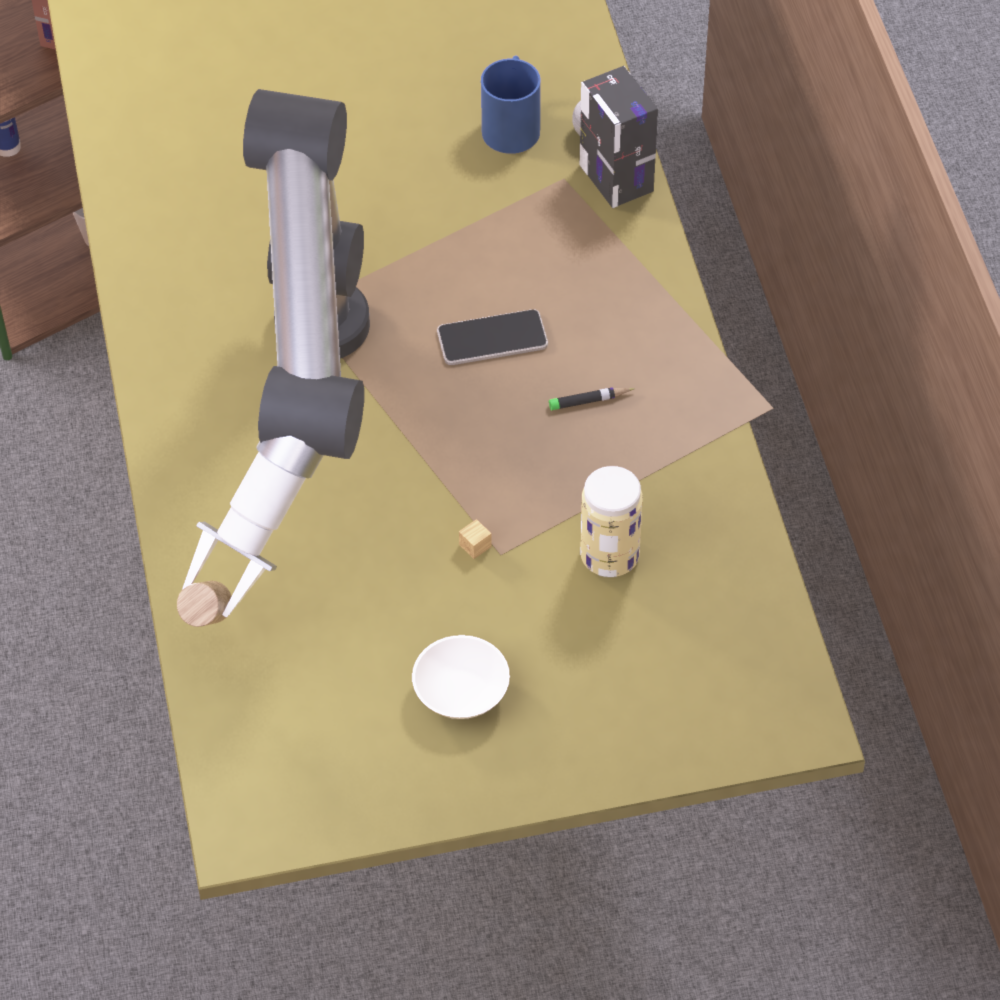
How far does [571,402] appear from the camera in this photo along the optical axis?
12.067ft

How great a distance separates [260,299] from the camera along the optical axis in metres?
3.81

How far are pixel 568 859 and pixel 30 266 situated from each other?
4.887 ft

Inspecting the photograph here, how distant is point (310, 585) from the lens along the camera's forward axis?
3522 mm

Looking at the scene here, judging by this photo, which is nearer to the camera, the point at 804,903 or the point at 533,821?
the point at 533,821

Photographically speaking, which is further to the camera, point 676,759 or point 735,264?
point 735,264

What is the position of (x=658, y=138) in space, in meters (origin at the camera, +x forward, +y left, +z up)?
(5.038, -0.288, 0.656)

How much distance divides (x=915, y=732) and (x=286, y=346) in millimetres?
1420

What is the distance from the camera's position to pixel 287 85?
4049 mm

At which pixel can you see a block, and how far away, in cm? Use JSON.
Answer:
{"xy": [475, 539], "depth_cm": 352.6}

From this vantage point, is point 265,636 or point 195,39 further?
point 195,39

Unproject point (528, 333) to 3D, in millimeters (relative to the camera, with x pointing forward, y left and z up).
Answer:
(3754, -39, 225)

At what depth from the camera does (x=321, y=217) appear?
3371 mm

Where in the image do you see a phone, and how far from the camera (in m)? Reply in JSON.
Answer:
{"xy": [492, 337], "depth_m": 3.750}

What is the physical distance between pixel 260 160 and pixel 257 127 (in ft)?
0.14

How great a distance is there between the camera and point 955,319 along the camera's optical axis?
12.222 ft

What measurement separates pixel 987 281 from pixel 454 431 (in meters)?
0.72

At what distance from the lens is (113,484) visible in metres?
4.58

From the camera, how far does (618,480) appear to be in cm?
343.6
